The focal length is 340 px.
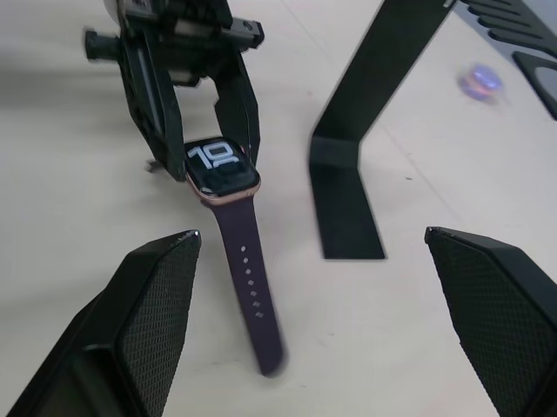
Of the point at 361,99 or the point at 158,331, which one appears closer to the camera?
the point at 158,331

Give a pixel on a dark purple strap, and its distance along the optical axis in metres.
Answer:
(249, 287), 0.170 metres

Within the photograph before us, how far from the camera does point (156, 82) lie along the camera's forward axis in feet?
0.501

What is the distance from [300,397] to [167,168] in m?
0.146

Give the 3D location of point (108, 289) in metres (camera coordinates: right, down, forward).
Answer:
(-0.033, 0.017, 0.065)

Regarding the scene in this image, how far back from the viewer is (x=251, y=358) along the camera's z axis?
0.646 ft

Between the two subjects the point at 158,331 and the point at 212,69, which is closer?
the point at 158,331

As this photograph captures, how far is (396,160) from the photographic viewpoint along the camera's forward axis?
349mm

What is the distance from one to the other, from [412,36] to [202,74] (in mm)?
138

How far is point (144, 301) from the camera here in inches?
2.52

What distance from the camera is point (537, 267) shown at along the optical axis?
6.8cm

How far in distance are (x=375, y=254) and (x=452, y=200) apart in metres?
0.129

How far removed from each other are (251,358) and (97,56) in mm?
180

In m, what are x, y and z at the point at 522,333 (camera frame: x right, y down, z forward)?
(0.045, 0.024, 0.064)

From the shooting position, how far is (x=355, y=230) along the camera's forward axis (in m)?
0.278

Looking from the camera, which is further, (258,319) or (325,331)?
(325,331)

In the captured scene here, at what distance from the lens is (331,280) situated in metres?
0.245

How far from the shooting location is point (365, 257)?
0.867 ft
